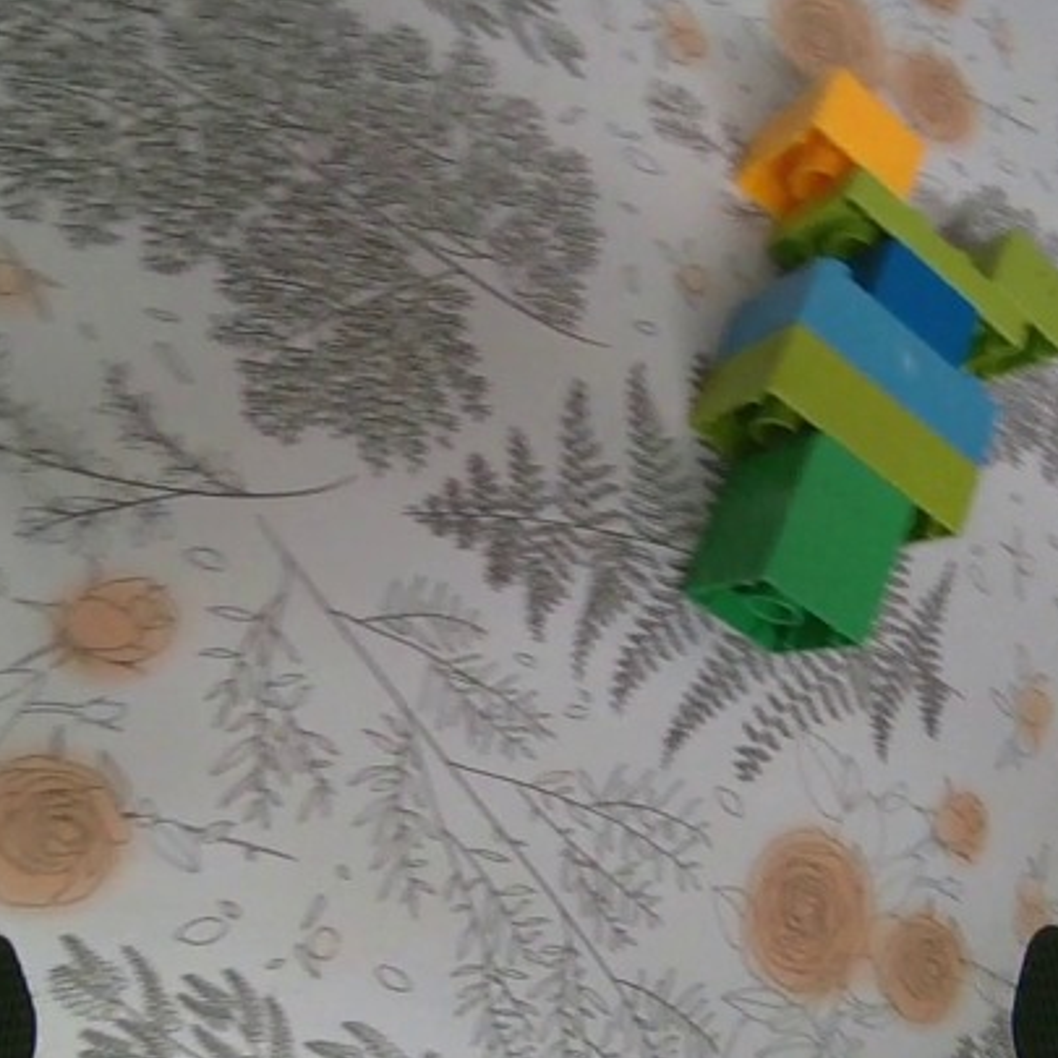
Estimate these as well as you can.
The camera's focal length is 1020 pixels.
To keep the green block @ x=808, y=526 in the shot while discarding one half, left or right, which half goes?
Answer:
left
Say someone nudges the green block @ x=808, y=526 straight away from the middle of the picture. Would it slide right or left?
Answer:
right
